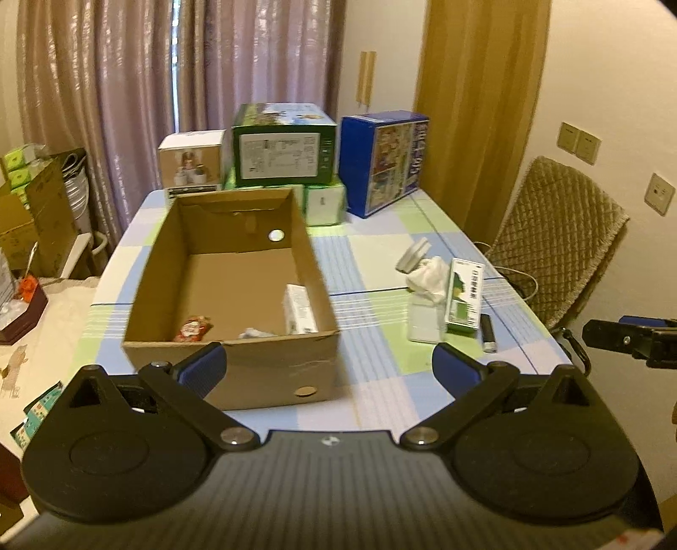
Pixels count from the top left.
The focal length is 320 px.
From the camera, how far is pixel (488, 37) in millimetres? Digits only.
672
Depth reading at pixel (91, 127) in millimetres? Digits only.
1129
how far away is pixel (499, 346) from pixel (122, 227)
[millimetres] Digits only.
1873
How far from pixel (445, 369) is pixel (469, 102) in millimetres? Digits only.
961
Of pixel (445, 369) and pixel (499, 346), which sits deeper in the scene?
pixel (499, 346)
Of pixel (469, 102) and pixel (185, 268), which lies nearer to the camera?
pixel (185, 268)
Camera-to-pixel (122, 227) range in millimetres? Digits only.
1535
How much is the distance from pixel (91, 127) to pixel (488, 37) in millimetres? Digits only.
1737
